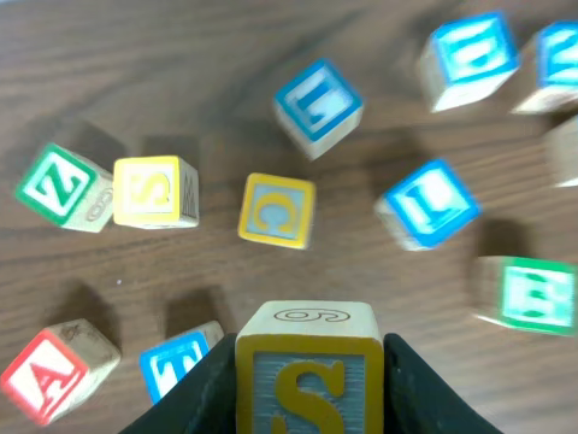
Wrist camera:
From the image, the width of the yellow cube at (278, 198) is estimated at 3.1 centimetres.
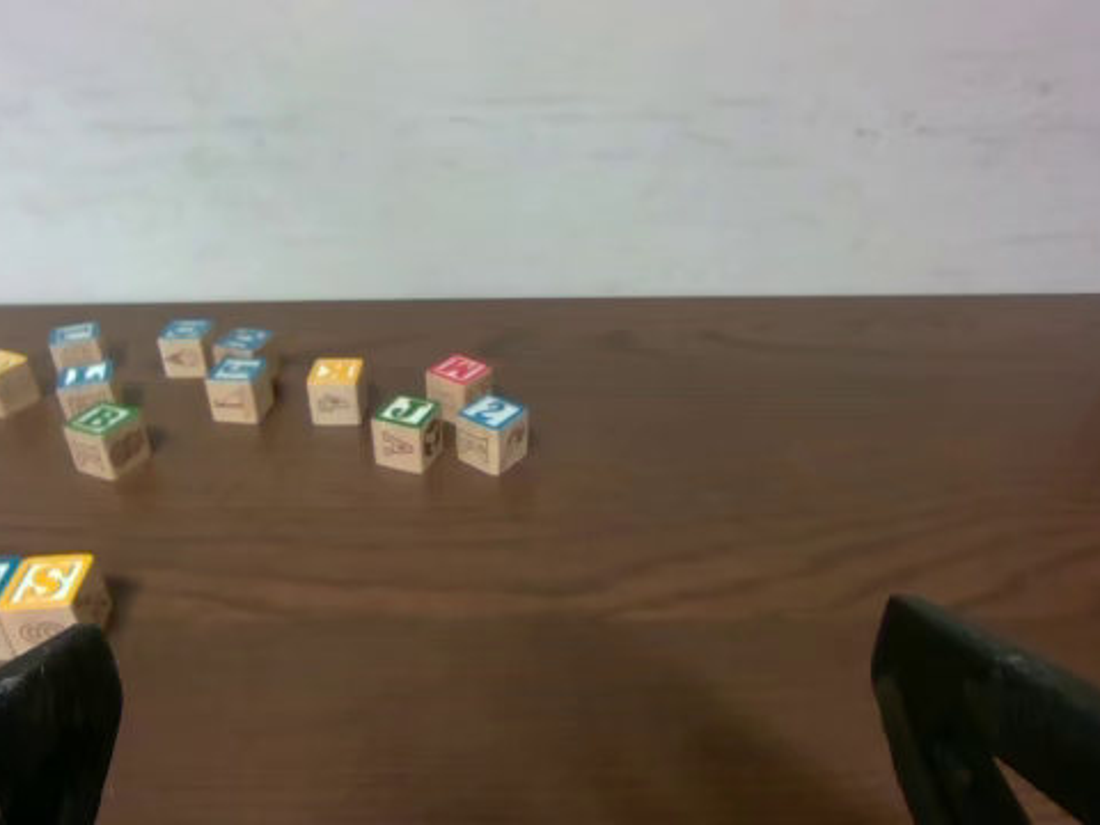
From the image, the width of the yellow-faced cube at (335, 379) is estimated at 3.4 centimetres.
